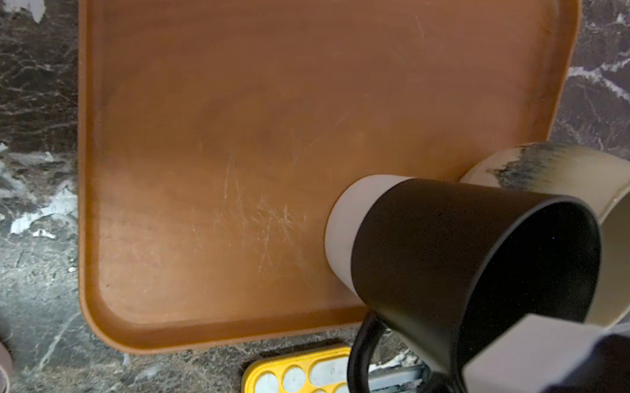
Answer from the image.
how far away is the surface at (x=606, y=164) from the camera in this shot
233 millimeters
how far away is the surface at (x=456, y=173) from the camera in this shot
292 millimeters
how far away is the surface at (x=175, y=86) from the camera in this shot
178 millimeters
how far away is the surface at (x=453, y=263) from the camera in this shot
170 millimeters
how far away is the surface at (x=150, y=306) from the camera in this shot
193 millimeters
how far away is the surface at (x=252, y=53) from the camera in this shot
196 millimeters
